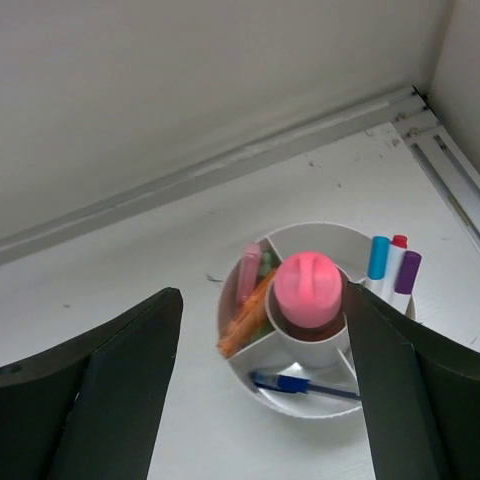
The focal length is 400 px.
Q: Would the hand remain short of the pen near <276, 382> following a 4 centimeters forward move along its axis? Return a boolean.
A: False
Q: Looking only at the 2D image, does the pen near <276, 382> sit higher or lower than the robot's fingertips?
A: Lower
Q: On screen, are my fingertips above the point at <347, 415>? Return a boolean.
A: True
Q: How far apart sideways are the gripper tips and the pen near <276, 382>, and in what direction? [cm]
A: Right: 0.5 centimeters
